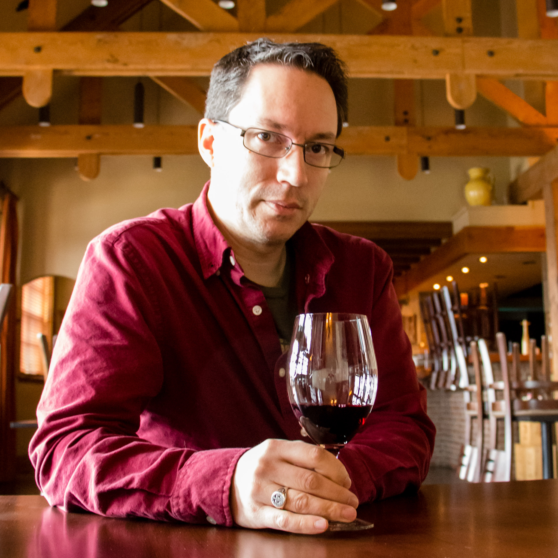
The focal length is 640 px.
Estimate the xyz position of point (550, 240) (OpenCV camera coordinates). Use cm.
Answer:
(270, -39, 642)

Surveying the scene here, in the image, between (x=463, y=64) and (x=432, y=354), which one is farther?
(x=432, y=354)

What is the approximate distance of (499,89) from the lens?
6.98 meters

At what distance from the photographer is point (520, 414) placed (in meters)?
3.74

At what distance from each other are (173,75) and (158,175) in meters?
4.20

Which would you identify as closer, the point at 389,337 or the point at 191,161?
the point at 389,337

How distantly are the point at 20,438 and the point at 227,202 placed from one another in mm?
8092

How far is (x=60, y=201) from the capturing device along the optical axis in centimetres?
871

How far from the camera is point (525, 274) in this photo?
1038cm

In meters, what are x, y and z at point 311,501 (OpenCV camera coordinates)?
(0.03, 0.22, 0.63)

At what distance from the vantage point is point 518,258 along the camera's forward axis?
8.98m

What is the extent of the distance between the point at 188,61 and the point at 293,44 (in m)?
3.46

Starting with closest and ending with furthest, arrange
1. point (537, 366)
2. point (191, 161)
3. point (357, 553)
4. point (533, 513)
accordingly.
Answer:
point (357, 553)
point (533, 513)
point (537, 366)
point (191, 161)

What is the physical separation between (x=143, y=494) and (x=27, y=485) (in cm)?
663

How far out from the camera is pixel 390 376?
3.76 feet

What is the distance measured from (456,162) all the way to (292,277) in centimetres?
829

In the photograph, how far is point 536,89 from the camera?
24.7 feet

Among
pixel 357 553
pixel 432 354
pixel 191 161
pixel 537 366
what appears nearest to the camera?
pixel 357 553

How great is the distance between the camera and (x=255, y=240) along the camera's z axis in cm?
117

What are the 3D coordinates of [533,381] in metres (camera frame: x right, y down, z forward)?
(1.40, 0.56, 3.54)

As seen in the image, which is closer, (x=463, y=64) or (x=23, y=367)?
(x=463, y=64)

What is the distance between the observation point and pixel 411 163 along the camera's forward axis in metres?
6.97

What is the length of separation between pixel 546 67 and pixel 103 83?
6.14m
